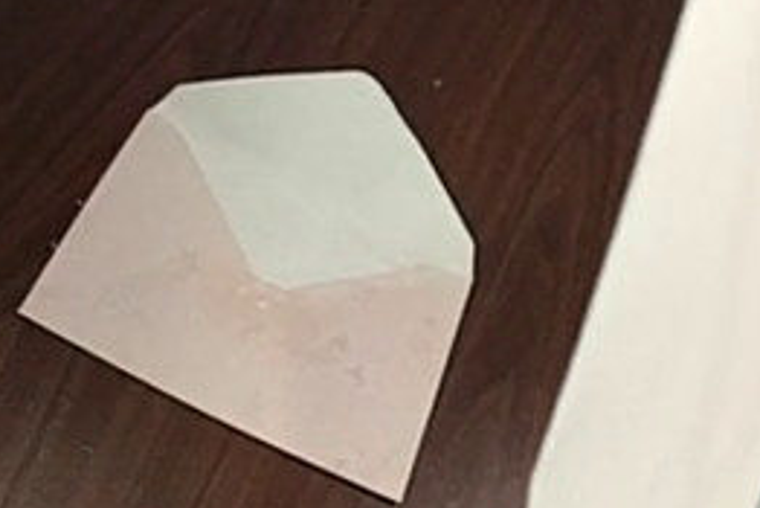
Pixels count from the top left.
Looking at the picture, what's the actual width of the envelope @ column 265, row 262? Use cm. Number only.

16.0

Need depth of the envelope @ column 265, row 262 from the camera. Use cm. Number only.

38.4

